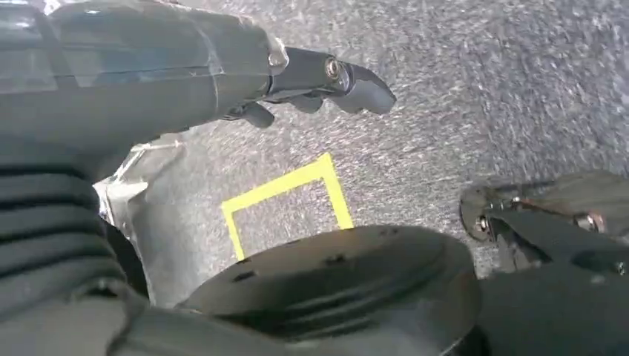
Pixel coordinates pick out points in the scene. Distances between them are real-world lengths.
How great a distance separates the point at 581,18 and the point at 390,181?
370mm

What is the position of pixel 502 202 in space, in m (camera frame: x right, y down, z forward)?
(0.289, 0.037, 0.499)

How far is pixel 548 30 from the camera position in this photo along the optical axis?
434mm

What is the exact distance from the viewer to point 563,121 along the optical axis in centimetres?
43.5

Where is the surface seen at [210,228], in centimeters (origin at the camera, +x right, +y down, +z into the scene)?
(-40.3, 17.9, 117.0)

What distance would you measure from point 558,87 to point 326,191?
47.8cm

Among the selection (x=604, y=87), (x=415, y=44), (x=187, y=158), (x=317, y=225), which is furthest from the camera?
(x=187, y=158)

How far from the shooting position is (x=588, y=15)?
406mm

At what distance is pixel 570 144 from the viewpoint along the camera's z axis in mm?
434

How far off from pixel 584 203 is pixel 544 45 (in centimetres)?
22.6

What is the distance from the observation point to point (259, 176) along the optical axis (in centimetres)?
93.5

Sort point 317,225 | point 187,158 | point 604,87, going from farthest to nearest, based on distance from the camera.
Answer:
point 187,158 → point 317,225 → point 604,87

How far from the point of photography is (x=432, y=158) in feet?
1.878

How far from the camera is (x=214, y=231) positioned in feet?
3.776

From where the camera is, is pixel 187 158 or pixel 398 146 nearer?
pixel 398 146

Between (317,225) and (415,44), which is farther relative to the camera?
(317,225)

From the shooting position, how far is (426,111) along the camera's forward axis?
568mm

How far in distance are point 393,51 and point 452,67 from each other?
4.69 inches

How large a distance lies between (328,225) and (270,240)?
0.820ft

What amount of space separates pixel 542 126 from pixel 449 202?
0.183m

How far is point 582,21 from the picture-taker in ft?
1.347

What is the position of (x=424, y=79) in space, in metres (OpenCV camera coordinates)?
(0.187, -0.178, 0.562)

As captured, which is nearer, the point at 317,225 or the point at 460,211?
the point at 460,211
